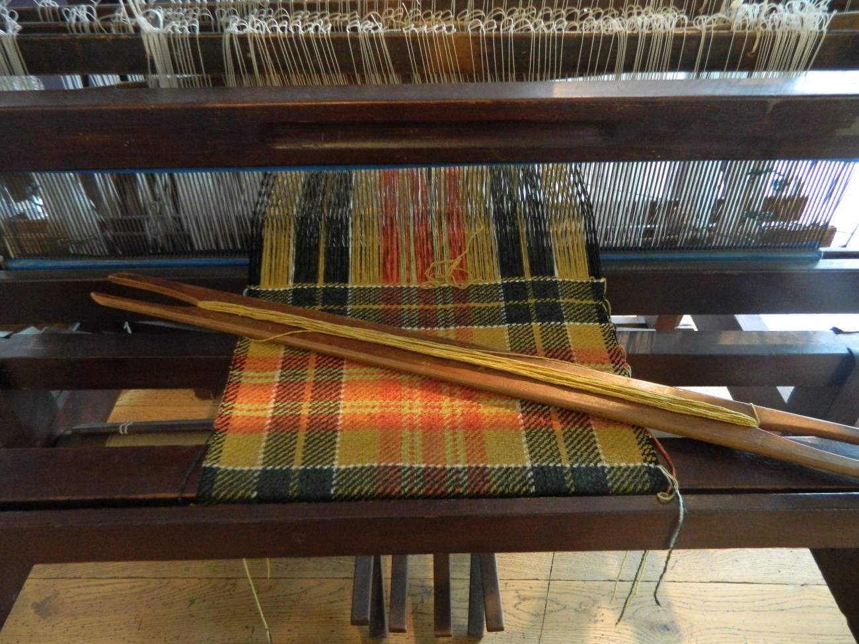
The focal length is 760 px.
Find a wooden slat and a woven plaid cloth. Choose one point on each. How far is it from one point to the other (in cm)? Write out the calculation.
Wooden slat: at (441, 596), depth ≈ 105.0 cm
Woven plaid cloth: at (418, 415), depth ≈ 72.4 cm
Offset in the image plane ≈ 29.2 cm
Depth offset = 105.0 - 72.4 = 32.6 cm
Total distance = sqrt(offset in the image plane^2 + depth offset^2) = sqrt(29.2^2 + 32.6^2) = 43.8 cm
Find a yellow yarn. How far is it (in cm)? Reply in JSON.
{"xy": [493, 365], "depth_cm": 73.1}
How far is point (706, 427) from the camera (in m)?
0.693
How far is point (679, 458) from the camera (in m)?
0.698
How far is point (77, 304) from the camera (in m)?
0.896
